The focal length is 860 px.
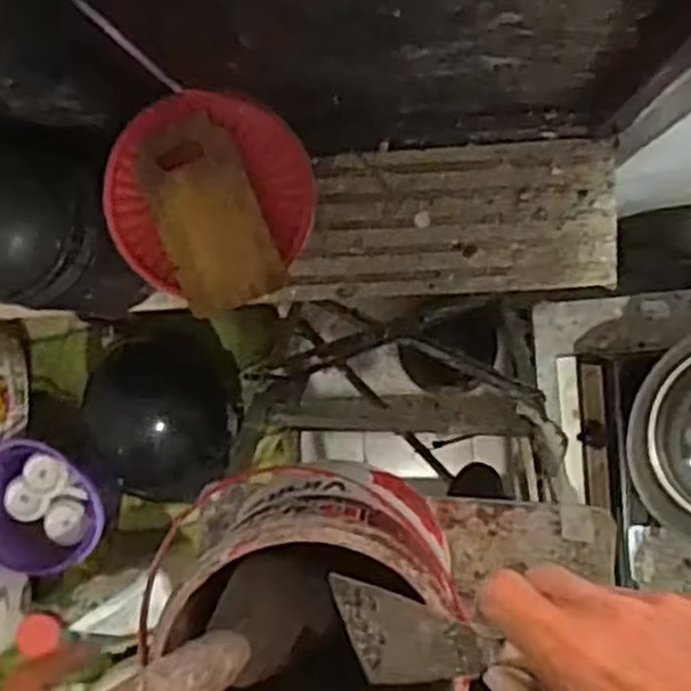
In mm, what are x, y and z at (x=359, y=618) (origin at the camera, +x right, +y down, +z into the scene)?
(8, 141, 446)

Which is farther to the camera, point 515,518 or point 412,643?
point 515,518

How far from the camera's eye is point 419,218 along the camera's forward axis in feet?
4.498

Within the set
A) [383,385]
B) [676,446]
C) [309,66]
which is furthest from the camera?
[383,385]

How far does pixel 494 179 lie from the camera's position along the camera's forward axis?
4.375ft

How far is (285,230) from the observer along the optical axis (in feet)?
3.651

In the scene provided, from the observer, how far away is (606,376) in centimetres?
152.0

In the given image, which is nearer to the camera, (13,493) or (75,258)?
(75,258)

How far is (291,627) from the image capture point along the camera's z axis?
633mm

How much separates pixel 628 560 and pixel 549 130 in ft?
2.513

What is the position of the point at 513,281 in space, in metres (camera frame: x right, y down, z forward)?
(0.271, -0.103, 1.362)

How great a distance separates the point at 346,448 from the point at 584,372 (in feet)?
3.463

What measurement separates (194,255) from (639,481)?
80.5 centimetres

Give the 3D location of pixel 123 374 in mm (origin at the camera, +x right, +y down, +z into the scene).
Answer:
(-393, 51, 1580)

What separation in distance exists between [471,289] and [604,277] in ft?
0.694

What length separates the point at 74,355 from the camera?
169.5 centimetres

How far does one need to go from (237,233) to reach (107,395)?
1.881ft

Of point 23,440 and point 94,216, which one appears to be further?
point 23,440

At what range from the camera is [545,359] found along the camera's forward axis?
1.635m

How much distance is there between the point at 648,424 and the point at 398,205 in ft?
1.781

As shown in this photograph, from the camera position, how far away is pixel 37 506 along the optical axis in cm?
161.1

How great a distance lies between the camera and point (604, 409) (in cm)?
152.4

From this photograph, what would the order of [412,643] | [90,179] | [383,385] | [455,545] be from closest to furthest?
[412,643], [455,545], [90,179], [383,385]
